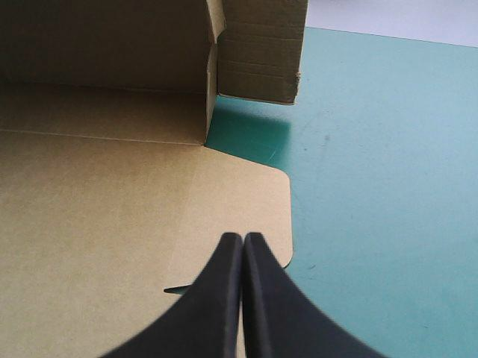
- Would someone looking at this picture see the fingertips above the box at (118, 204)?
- No.
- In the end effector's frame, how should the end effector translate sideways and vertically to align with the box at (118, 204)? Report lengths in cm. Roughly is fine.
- It's 11 cm to the left and 8 cm down in the gripper's frame.
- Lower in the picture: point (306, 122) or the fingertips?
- The fingertips are lower in the picture.
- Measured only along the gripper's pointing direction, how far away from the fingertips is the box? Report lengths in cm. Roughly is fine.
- That'd be 20 cm.
